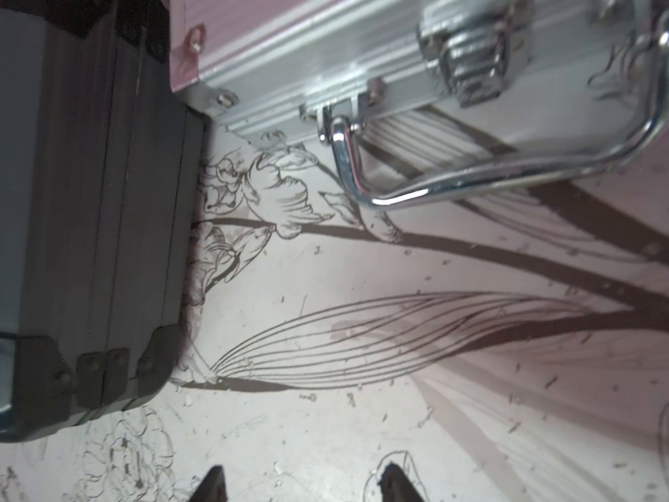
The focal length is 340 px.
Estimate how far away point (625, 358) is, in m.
0.110
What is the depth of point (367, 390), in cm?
15.4
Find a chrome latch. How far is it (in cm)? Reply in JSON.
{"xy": [473, 45], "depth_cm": 10.2}
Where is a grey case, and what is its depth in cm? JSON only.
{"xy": [24, 138], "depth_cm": 12.8}
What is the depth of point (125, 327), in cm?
17.8
